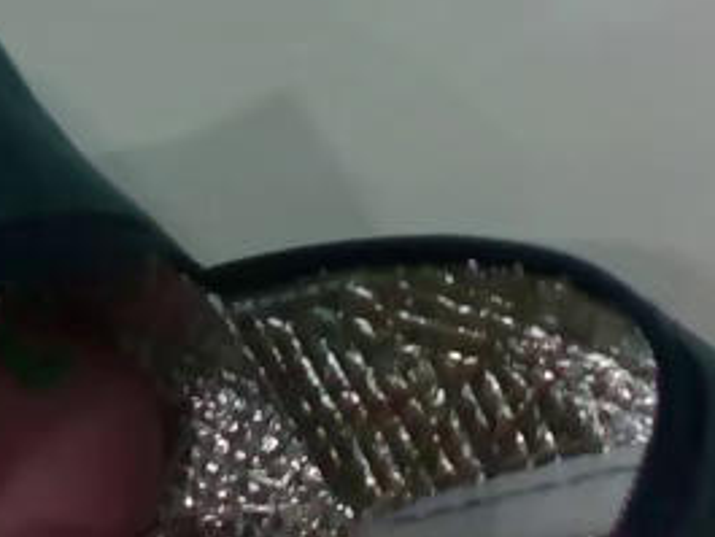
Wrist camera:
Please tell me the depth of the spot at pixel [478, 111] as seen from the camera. 0.382 m.
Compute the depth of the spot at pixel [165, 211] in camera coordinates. 0.383 m.
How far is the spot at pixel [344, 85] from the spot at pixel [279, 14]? 0.026 m.
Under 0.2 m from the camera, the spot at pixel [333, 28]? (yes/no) No.
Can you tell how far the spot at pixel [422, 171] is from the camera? 0.379 m.
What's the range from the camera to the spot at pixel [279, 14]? 0.396 m.
